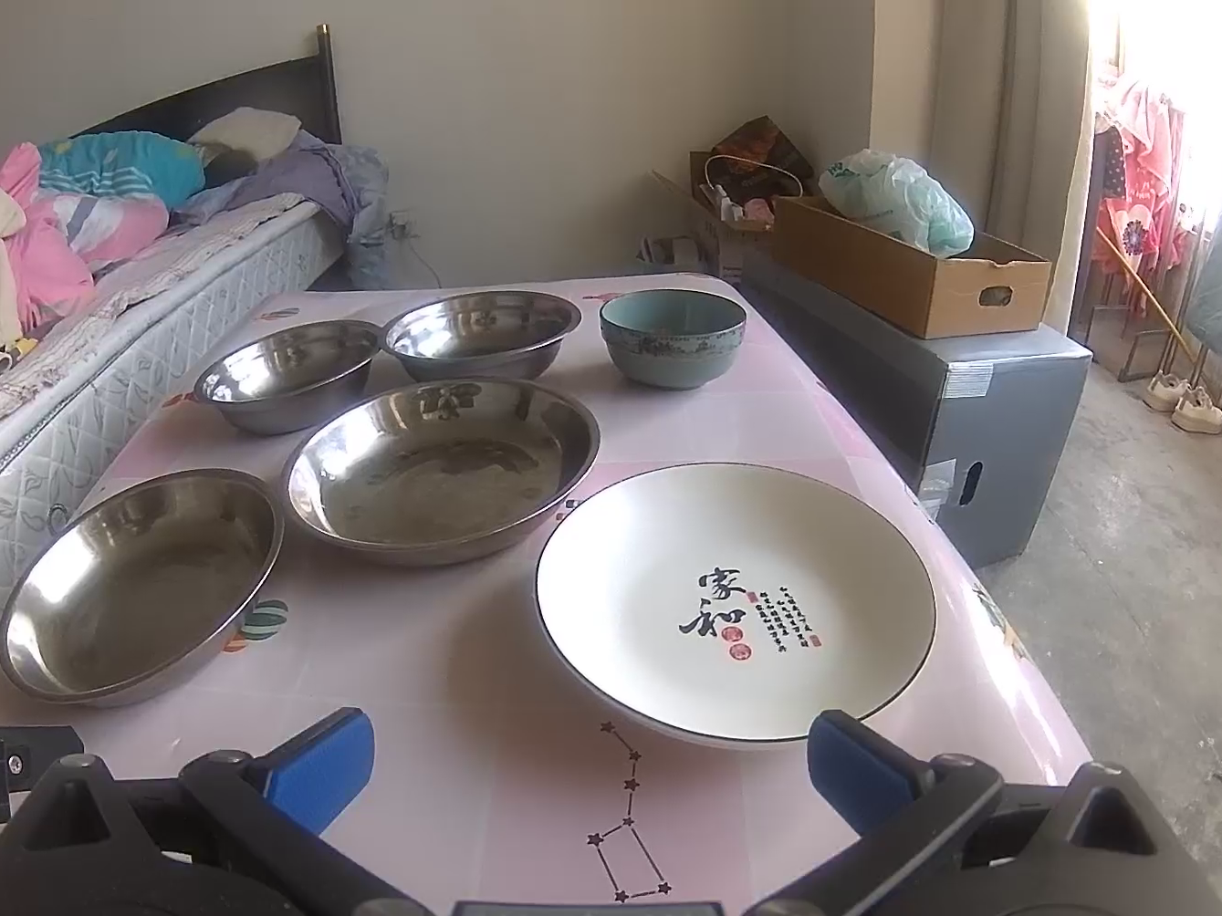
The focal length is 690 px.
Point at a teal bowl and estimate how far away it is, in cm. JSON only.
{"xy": [677, 339], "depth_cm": 46.7}
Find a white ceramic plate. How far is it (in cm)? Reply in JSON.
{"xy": [727, 603], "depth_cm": 32.4}
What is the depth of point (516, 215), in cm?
185.2
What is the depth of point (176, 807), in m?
0.075
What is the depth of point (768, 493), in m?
0.362
